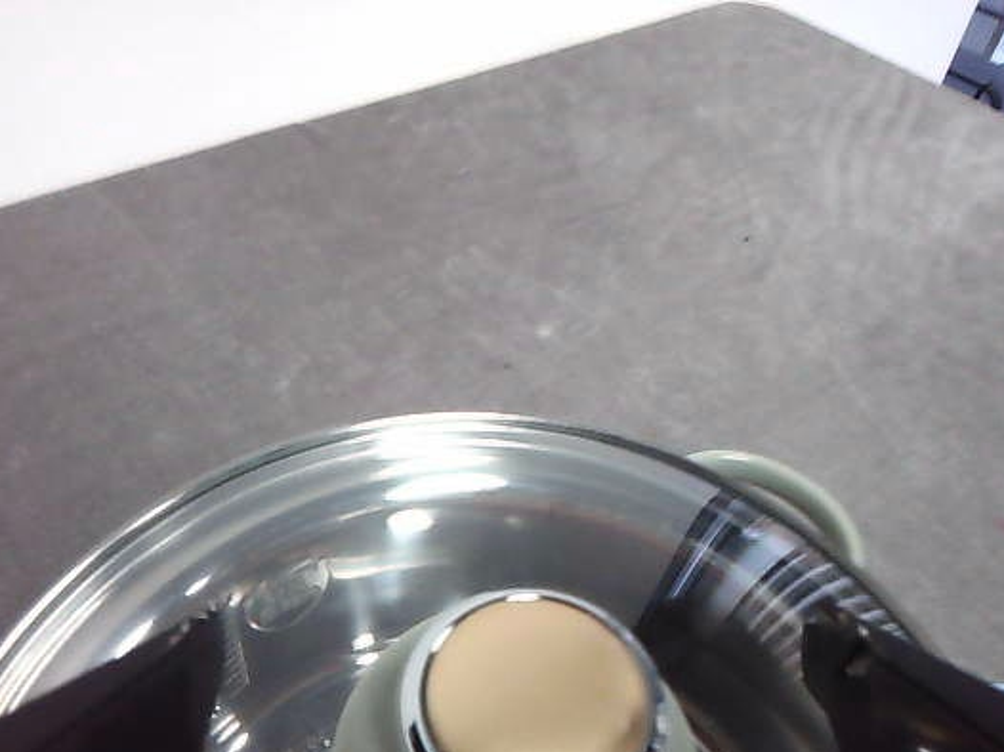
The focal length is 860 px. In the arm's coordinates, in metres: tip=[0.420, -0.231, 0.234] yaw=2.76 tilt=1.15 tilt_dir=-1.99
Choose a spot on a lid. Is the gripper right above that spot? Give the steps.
Lid: pixel (336, 539)
Going straight down, the gripper lands at: (509, 703)
Offset right in the picture ≈ -0.044 m
Offset up in the picture ≈ 0.081 m
Picture right, in the arm's axes = (cos(yaw), sin(yaw)) = (cos(2.76), sin(2.76)) = (-0.928, 0.372)
Picture up, in the arm's axes = (-sin(yaw), cos(yaw)) = (-0.372, -0.928)
Move = offset right × picture right + offset up × picture up = -0.044 × (-0.928, 0.372) + 0.081 × (-0.372, -0.928) = (0.011, -0.092) m
Goal = tip + move = (0.420, -0.231) + (0.011, -0.092) = (0.431, -0.323) m
Distance to move = √(0.011² + (-0.092)²) = 0.093 m
Lined up (within 0.02 m)? 0.093 ≥ 0.02, so no
